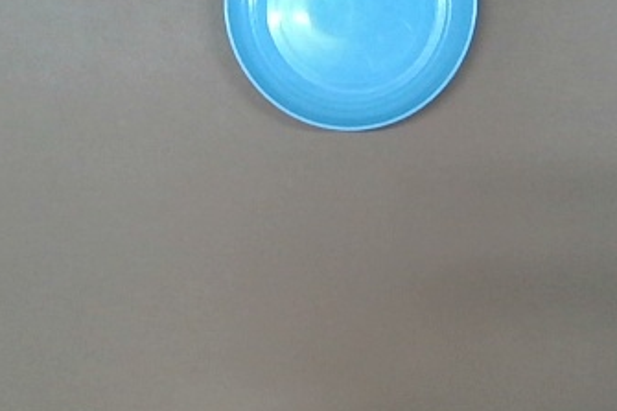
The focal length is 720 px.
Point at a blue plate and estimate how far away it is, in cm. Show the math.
Pixel: (352, 2)
Endpoints: (223, 0), (477, 0)
Span in the image = 477 − 223 = 254 px
True span ≈ 20.0 cm
Depth = focal length × true span ÷ span in the image = 720 × 20.0 ÷ 254 = 56.7 cm
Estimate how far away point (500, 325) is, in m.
0.630
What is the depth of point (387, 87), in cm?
58.8
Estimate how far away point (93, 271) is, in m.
0.626
